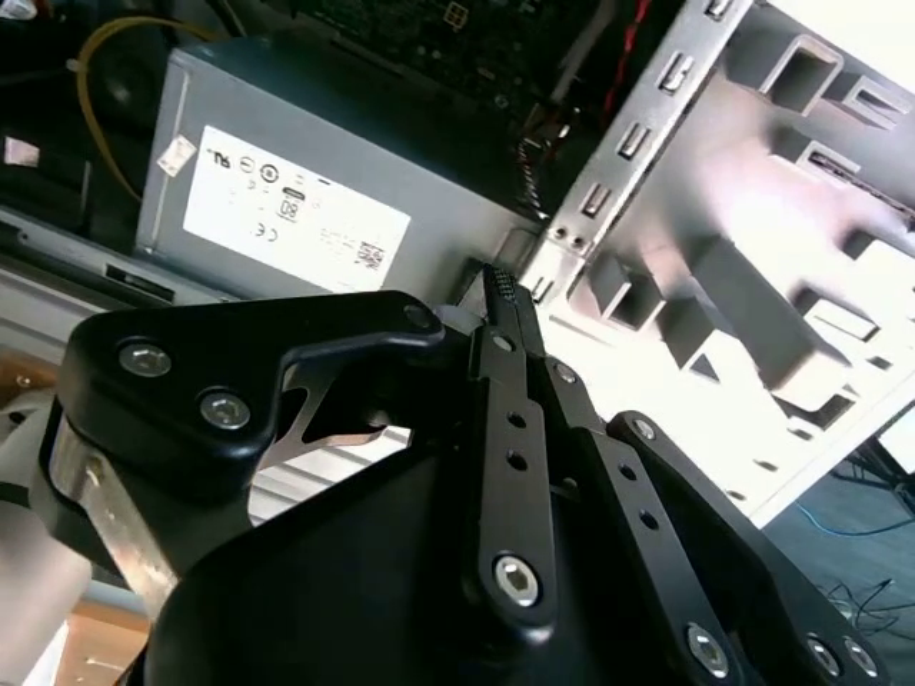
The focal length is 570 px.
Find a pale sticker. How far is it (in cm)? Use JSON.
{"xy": [265, 207], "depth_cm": 21.1}
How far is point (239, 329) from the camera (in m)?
0.090
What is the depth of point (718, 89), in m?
0.320
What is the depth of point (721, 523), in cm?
9.8
